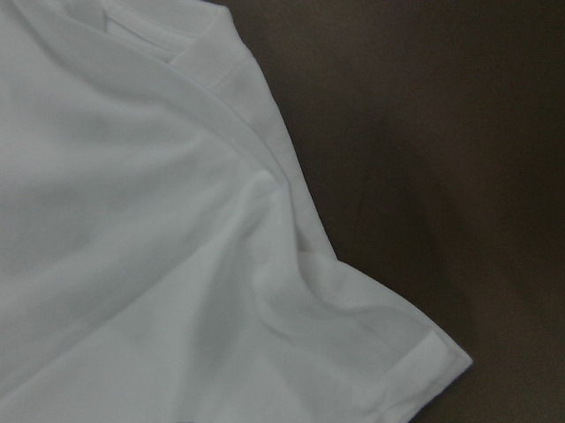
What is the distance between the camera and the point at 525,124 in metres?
0.181

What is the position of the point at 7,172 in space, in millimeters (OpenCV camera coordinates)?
(-145, -20, 213)

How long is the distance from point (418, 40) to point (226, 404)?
0.193 m

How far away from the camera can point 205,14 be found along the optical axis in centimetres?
19.9

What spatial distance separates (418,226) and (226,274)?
0.304ft

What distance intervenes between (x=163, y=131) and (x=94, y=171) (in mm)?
41

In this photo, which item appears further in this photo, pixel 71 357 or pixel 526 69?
pixel 71 357

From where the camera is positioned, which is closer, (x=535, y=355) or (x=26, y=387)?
(x=535, y=355)

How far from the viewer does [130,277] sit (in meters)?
0.204

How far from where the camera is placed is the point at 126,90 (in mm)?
205

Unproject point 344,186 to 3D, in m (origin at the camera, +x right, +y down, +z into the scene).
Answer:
(0.029, -0.011, 0.193)

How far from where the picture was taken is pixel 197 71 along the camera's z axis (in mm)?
200

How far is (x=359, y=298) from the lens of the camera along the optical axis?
18.7 cm

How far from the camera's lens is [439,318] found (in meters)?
0.187

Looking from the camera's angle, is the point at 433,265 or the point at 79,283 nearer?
the point at 433,265

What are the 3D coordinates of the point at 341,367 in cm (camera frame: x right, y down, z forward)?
(2.6, 7.1, 18.4)

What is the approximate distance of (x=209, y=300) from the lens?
0.646 ft

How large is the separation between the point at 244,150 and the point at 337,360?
0.352 ft

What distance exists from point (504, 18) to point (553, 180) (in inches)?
2.98

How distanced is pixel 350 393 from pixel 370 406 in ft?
0.035

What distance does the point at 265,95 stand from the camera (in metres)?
0.195
